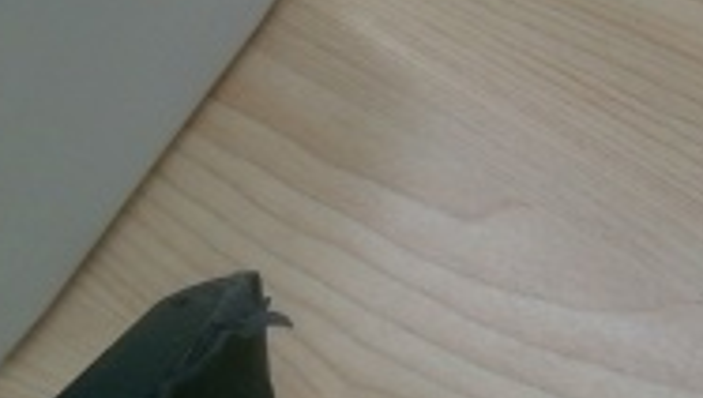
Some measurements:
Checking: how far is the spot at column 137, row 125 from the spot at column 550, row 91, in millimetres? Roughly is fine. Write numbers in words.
One hundred twelve millimetres

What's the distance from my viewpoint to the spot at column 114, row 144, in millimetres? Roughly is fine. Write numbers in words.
Two hundred twenty-five millimetres

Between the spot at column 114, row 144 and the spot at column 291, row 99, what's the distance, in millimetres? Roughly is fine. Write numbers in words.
Fifty-one millimetres

